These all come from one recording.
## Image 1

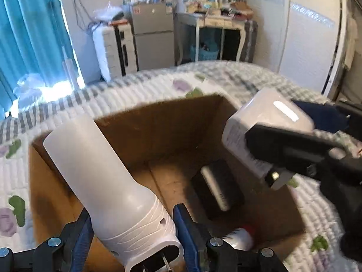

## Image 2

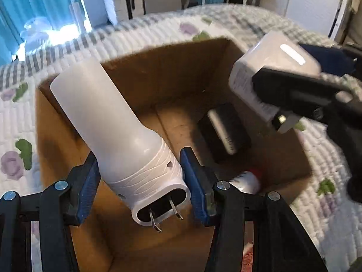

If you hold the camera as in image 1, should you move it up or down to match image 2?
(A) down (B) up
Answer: A
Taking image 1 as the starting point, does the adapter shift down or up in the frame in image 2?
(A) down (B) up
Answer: B
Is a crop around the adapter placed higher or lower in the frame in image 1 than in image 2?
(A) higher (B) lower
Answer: B
